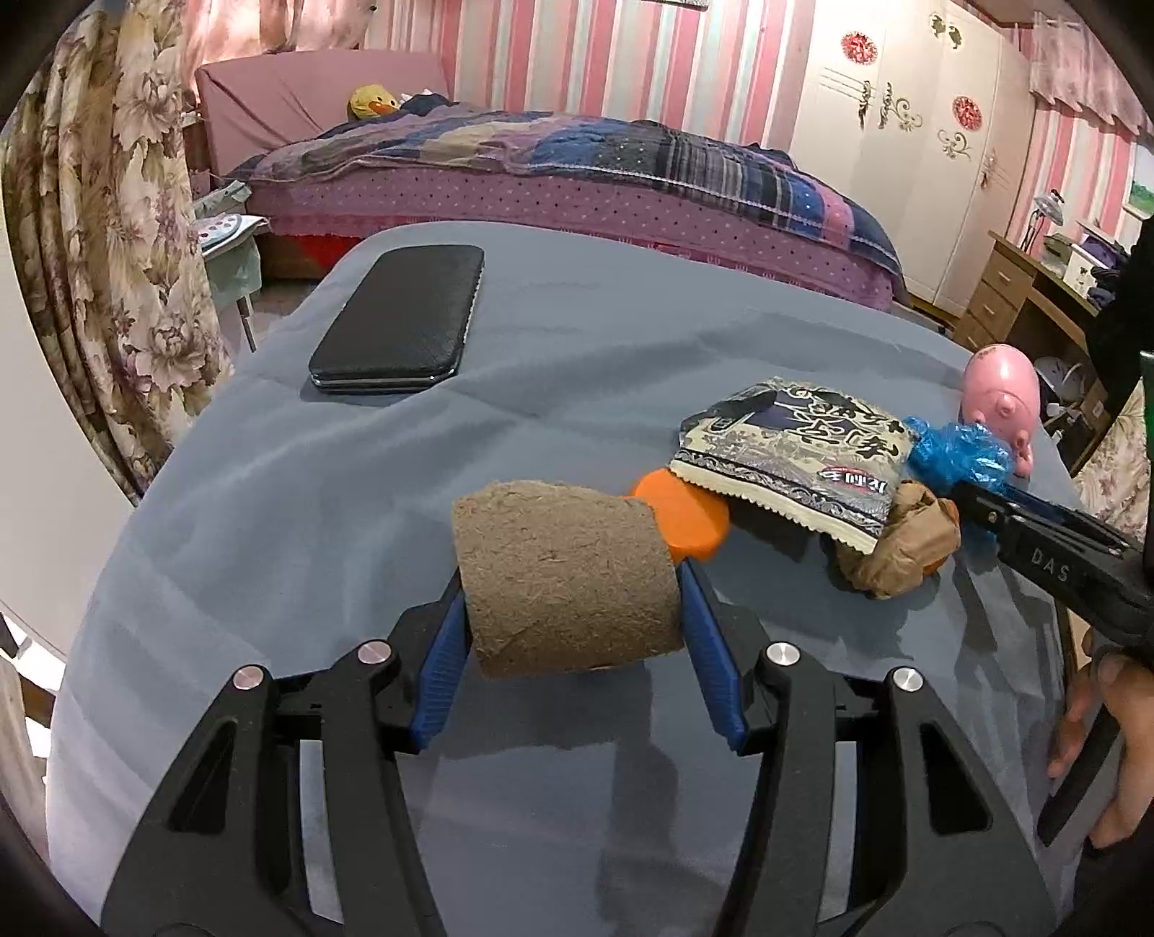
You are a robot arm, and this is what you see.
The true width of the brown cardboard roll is 5 centimetres.
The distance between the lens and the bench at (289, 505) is 15 centimetres.
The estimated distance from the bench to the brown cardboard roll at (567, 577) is 12 centimetres.
